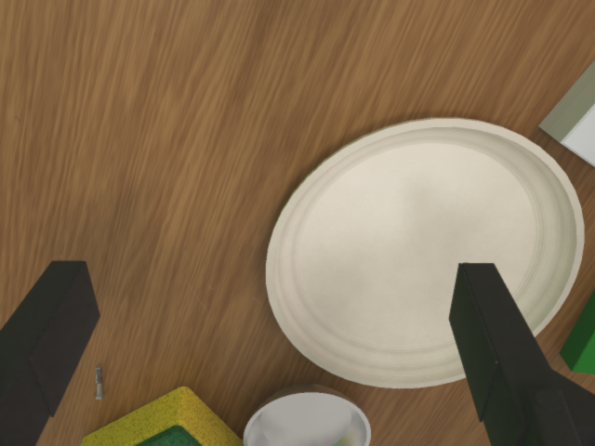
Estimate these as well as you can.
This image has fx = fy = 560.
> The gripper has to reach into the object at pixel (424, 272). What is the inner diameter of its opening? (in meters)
roughly 0.128 m
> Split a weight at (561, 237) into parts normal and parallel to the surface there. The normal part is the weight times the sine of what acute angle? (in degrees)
roughly 40°
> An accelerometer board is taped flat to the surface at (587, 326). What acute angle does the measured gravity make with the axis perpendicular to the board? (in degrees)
roughly 90°
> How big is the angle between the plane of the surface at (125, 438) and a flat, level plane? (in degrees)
roughly 90°
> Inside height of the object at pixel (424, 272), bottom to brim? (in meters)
roughly 0.014 m
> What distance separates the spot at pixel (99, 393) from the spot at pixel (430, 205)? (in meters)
roughly 0.186 m
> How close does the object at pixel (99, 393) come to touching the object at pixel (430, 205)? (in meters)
roughly 0.095 m
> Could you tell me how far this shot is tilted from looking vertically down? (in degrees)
roughly 29°
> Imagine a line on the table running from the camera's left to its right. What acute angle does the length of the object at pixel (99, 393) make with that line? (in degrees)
roughly 82°
